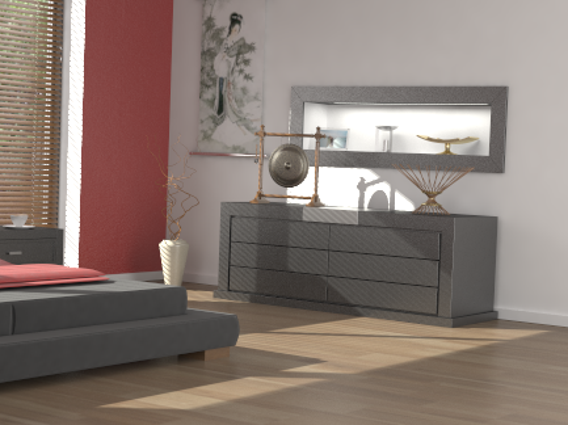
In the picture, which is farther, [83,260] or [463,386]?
[83,260]

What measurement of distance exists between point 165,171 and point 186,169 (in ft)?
0.60

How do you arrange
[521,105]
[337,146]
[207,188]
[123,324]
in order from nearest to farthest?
[123,324] → [521,105] → [337,146] → [207,188]

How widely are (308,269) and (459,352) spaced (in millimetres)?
1656

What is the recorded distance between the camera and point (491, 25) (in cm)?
680

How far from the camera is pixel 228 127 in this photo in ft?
26.4

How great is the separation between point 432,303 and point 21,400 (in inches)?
112

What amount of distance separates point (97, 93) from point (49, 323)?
11.7 feet

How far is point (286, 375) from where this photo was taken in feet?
15.6

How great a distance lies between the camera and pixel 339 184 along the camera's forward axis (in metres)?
7.50

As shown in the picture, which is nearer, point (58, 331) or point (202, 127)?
point (58, 331)

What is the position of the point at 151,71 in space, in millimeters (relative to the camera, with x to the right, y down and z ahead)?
(-909, -978, 8260)

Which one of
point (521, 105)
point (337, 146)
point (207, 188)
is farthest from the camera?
point (207, 188)

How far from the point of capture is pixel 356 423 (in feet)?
12.8

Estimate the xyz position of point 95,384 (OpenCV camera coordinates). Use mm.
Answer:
(-703, 649, 4473)

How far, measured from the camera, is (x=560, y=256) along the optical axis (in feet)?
21.4

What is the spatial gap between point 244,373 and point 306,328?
1.38 meters

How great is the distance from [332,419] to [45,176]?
434 cm

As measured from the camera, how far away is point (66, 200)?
25.9 ft

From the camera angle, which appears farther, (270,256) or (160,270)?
(160,270)

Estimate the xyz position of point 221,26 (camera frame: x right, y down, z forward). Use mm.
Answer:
(-423, -1270, 8093)

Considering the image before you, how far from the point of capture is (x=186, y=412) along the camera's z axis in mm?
4019

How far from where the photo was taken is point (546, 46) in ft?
21.6
